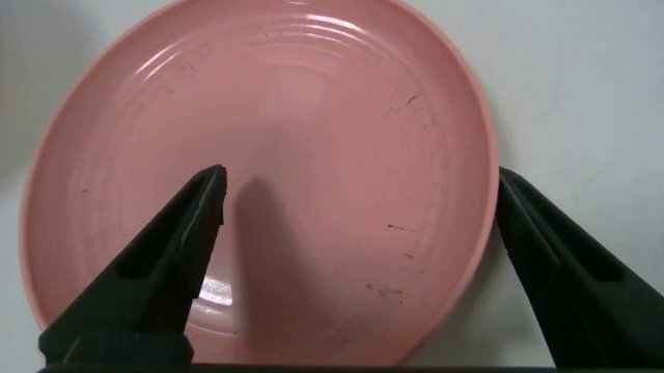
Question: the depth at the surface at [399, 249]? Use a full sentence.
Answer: From where the picture was taken, the surface at [399, 249] is about 12.9 centimetres away.

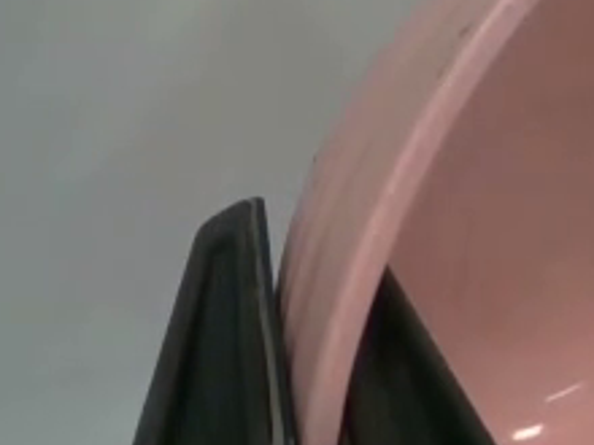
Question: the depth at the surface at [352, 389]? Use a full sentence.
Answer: From where the picture was taken, the surface at [352, 389] is about 8.7 centimetres away.

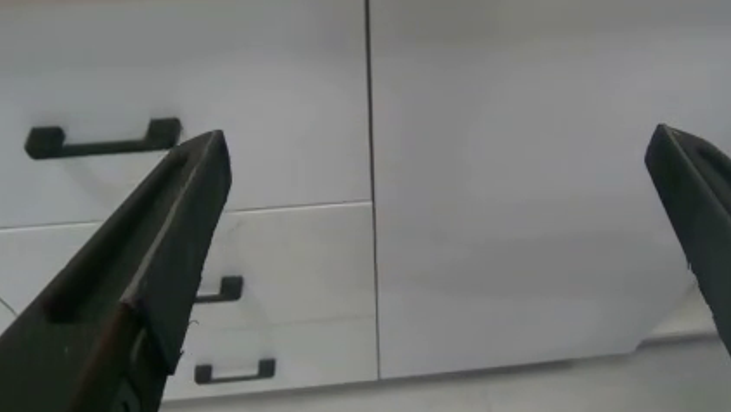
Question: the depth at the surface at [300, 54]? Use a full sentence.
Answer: From where the picture was taken, the surface at [300, 54] is about 35.6 centimetres away.

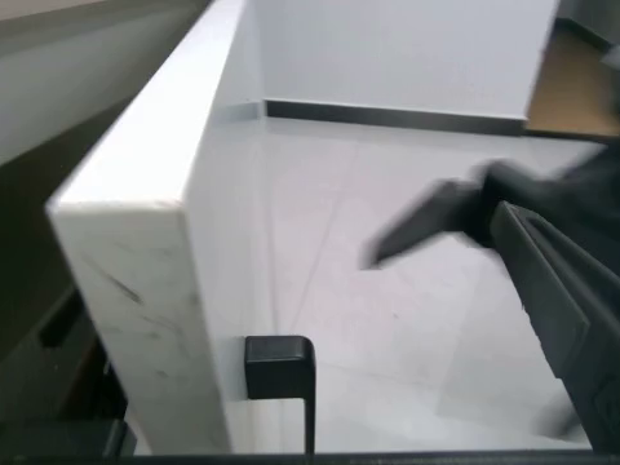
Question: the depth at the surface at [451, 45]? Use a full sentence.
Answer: From where the picture was taken, the surface at [451, 45] is about 133.7 centimetres away.

